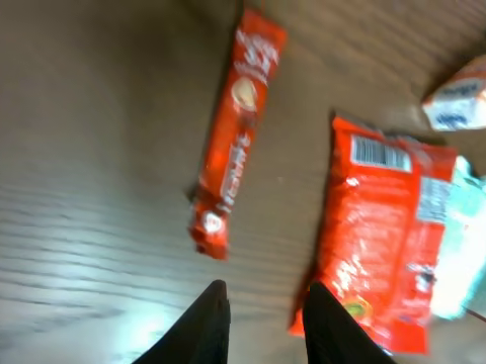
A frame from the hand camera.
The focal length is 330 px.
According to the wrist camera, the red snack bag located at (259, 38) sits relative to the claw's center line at 63 mm up.
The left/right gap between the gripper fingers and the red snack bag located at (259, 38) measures 2 mm left.
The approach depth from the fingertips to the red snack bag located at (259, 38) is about 150 mm.
